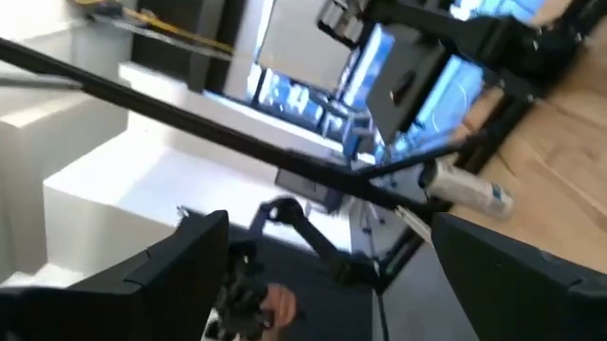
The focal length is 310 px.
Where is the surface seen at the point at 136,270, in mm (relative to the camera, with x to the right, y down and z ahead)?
(-36, 21, 63)

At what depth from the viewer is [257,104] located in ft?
12.378

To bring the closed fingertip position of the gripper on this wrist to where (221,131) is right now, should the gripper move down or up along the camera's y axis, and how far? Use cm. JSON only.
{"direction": "up", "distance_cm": 9.8}

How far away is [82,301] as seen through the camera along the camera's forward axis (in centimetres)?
4.4

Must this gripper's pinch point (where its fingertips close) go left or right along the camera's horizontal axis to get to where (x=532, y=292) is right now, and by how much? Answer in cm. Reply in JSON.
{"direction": "right", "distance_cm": 3.7}

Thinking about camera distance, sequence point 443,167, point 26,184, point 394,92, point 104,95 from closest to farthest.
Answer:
point 443,167
point 104,95
point 394,92
point 26,184

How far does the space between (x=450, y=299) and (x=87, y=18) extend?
150.30 inches

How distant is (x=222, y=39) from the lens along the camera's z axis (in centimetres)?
346.4

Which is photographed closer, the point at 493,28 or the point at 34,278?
the point at 493,28

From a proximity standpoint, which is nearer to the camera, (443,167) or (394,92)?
(443,167)

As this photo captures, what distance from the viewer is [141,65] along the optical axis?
141.12 inches

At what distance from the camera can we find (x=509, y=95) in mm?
605

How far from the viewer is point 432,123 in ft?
9.213

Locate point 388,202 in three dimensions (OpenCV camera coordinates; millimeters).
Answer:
(177, 73, 693)

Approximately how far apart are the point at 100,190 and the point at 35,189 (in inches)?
19.38

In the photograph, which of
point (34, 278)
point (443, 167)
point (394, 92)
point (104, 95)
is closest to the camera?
point (443, 167)

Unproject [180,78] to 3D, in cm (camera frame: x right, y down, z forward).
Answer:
(-152.1, -108.4, 361.0)

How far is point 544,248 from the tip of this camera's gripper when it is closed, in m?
0.480

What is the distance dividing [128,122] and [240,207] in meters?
1.686

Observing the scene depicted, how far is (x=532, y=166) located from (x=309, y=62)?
3.049 meters

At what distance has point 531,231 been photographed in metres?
0.474

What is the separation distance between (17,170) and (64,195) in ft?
1.221

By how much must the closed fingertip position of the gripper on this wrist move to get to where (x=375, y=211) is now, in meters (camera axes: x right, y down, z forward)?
(0.723, 0.449, 3.346)

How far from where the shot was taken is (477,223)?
1.946ft

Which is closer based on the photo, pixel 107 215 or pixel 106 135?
pixel 107 215

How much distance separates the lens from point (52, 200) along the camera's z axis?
2679mm

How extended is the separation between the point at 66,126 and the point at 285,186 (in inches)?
85.57
